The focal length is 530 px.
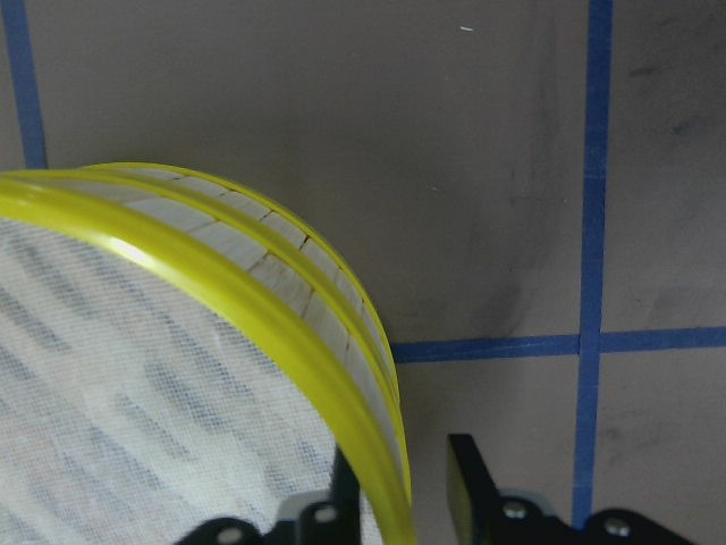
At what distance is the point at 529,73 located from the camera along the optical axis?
0.721 feet

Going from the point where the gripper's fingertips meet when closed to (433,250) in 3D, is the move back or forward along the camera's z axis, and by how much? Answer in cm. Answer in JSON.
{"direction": "forward", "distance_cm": 7.4}

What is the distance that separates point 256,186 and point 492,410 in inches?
5.94

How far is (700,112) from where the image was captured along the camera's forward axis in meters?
0.22

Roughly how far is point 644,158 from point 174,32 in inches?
8.09

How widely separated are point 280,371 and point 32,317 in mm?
74

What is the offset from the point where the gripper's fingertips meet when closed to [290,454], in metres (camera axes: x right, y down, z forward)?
(-0.035, -0.002, 0.002)

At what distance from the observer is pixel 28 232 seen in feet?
0.47

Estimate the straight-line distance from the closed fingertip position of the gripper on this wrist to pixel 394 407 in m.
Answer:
0.03

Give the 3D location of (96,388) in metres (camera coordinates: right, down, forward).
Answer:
(-0.081, 0.035, 0.159)

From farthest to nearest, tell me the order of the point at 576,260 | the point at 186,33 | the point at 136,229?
1. the point at 576,260
2. the point at 186,33
3. the point at 136,229

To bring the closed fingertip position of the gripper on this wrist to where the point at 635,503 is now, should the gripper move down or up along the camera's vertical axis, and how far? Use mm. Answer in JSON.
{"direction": "down", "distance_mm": 57}

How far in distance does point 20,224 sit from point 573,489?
259 millimetres

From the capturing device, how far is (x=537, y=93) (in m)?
0.22

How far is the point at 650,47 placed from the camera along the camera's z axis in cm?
21.8

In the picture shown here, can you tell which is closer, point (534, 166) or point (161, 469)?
point (161, 469)

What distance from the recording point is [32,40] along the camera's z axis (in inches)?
8.46

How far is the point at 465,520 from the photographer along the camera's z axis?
13.2 centimetres

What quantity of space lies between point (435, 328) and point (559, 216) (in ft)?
0.24

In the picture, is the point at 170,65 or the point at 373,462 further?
the point at 170,65

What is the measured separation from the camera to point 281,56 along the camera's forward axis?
217mm

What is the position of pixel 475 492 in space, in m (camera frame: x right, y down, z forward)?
(0.026, 0.051, 0.123)

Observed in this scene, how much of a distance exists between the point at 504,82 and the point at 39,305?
0.19 metres

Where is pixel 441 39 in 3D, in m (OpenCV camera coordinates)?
(0.032, -0.097, 0.217)

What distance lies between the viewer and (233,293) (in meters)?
0.11

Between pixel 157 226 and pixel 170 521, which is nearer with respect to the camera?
pixel 157 226

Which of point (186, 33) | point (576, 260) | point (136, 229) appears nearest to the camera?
point (136, 229)
